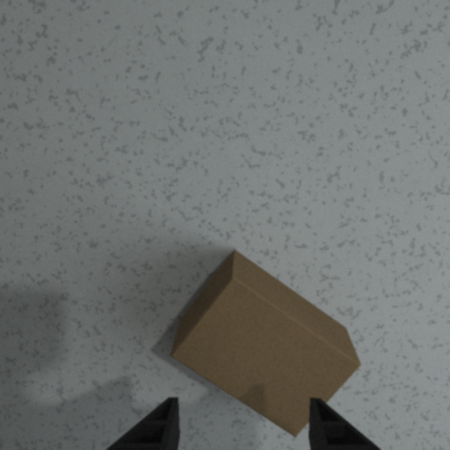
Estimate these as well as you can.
[request] Does the spot at pixel (11, 80) lie closer than 0.3 meters to the tips of the claw? Answer yes or no.
[reply] yes
[request] how much to nudge the hand left or right for the box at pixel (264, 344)
I need it in metres.
[reply] 0.009 right
[request] Given the wrist camera frame, should the end effector be moved up or down to point directly at the spot at pixel (211, 235)?
[reply] up
[request] Measure the gap from the fingertips to the spot at pixel (12, 316). I need it in metres. Number only.
[reply] 0.140
[request] Estimate the left/right move needed to align the gripper with the spot at pixel (211, 235). I need it in metres.
[reply] 0.016 left
[request] How far to go forward till I'm level with the box? I need it in metres. Number only.
[reply] 0.041
[request] Approach-axis distance from fingertips to the spot at pixel (211, 235), please. I need it in metres. Number only.
[reply] 0.077
